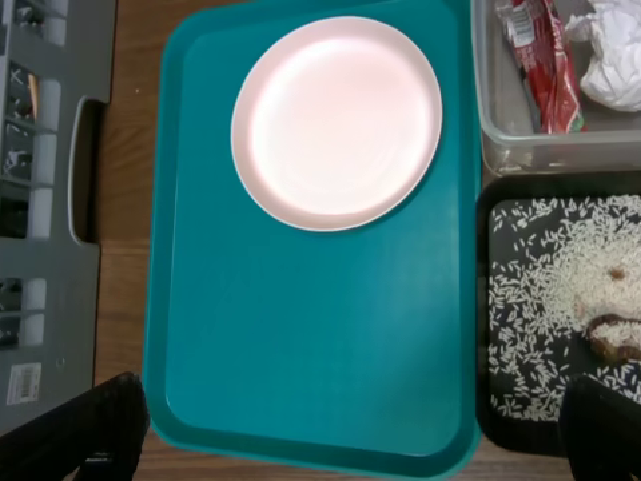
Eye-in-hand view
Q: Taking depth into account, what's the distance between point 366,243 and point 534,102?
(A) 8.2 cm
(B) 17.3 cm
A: (B)
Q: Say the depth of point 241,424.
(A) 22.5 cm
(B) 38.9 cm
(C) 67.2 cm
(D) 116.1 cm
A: (B)
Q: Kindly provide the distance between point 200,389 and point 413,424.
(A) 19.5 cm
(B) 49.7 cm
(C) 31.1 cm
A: (A)
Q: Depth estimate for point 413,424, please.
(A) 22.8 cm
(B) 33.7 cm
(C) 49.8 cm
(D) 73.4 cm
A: (B)
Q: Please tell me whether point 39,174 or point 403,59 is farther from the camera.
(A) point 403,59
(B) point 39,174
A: (B)
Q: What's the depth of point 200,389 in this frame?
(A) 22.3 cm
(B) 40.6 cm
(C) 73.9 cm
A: (B)
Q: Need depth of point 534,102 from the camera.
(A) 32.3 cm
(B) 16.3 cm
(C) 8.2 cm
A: (A)
